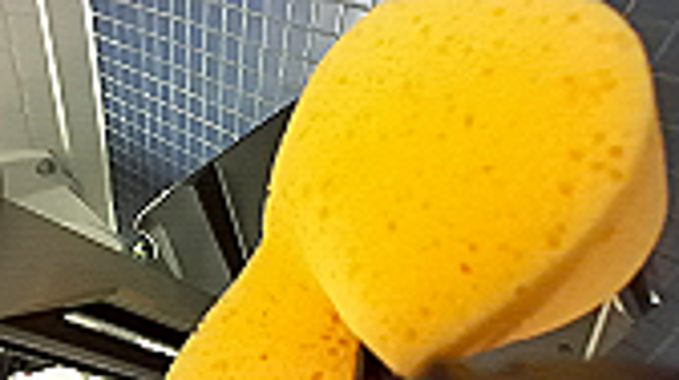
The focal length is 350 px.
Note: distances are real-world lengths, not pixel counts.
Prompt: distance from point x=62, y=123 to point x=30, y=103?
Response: 9.5 cm

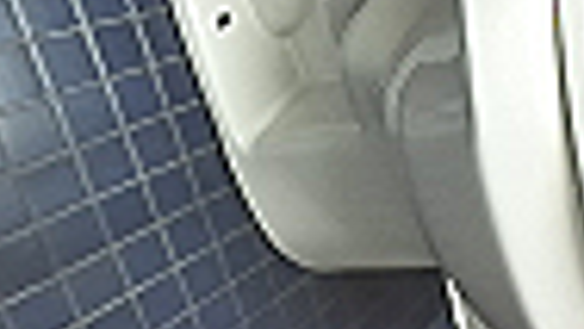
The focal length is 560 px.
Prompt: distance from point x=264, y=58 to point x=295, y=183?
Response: 15.3 cm

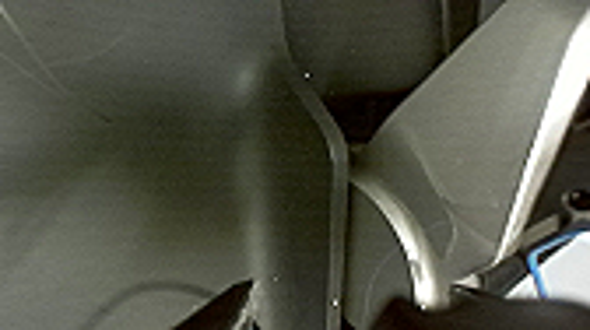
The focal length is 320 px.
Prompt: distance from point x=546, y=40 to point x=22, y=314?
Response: 22.2 cm

